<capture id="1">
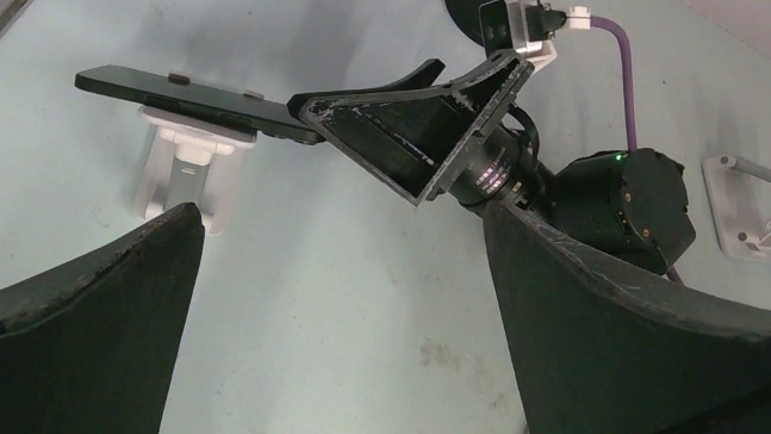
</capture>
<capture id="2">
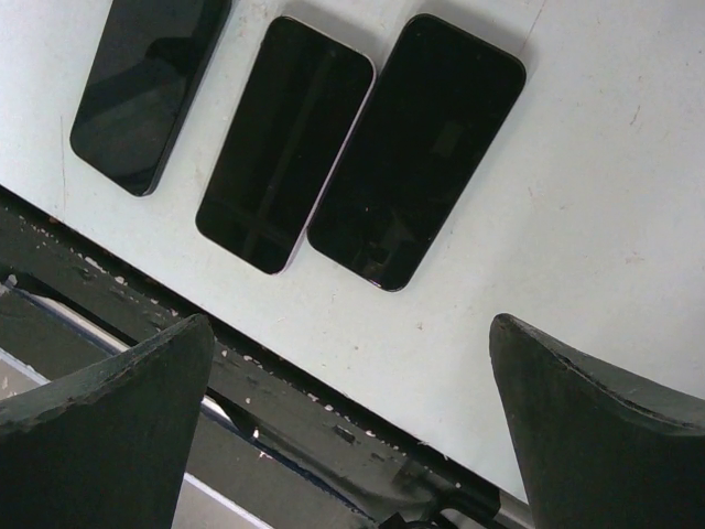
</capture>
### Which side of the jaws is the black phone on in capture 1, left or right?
left

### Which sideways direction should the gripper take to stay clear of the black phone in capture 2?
right

